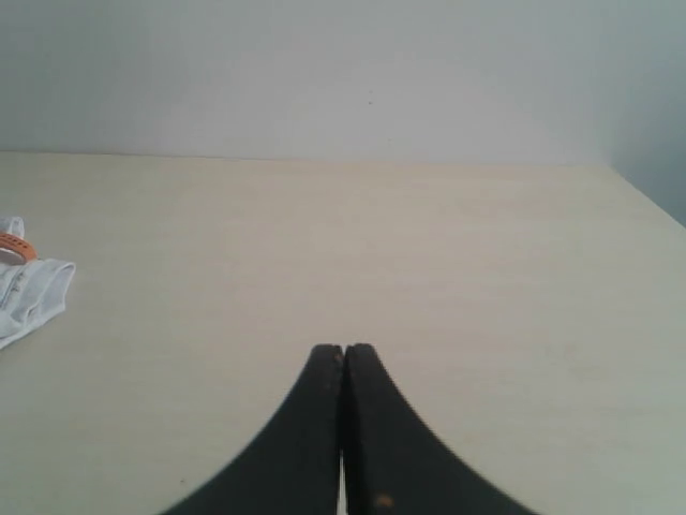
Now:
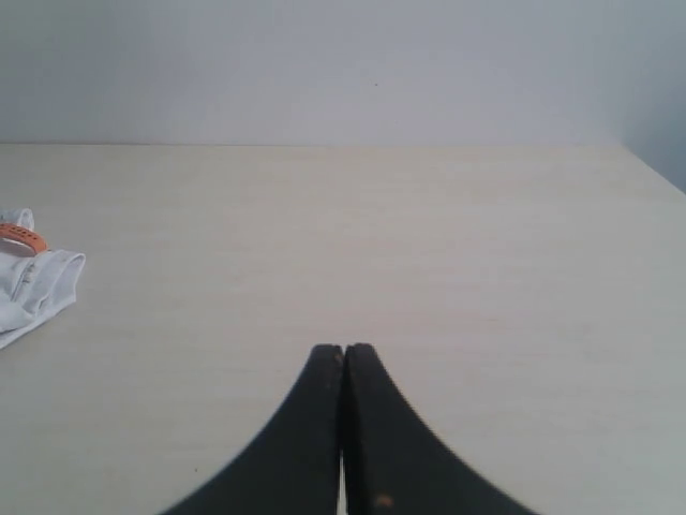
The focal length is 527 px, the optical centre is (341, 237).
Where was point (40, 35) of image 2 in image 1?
[38, 45]
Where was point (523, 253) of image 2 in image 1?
[513, 272]
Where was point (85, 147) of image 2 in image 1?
[79, 156]
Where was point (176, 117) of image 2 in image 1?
[171, 129]
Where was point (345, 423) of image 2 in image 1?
on the gripper
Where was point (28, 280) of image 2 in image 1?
[17, 288]
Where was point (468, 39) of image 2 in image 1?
[463, 60]
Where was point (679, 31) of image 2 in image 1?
[668, 58]
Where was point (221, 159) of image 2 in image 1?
[215, 171]
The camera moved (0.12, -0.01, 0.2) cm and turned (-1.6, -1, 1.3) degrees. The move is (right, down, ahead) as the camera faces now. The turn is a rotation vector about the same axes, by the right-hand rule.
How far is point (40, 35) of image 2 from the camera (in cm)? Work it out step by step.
Same point in image 1: (38, 45)
Lens distortion: small
Corrected for the turn = (38, 45) rotated by (1.6, 1, -1.3) degrees = (43, 37)
Shift in x = 43 - 40 = 3 px, too small to triangulate
Depth by eye ≈ 57.8 cm
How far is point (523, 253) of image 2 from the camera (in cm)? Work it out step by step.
Same point in image 1: (513, 272)
Lens distortion: small
Corrected for the turn = (513, 272) rotated by (1.6, 1, -1.3) degrees = (524, 253)
Shift in x = 524 - 523 = 1 px, too small to triangulate
Depth by eye ≈ 48.3 cm
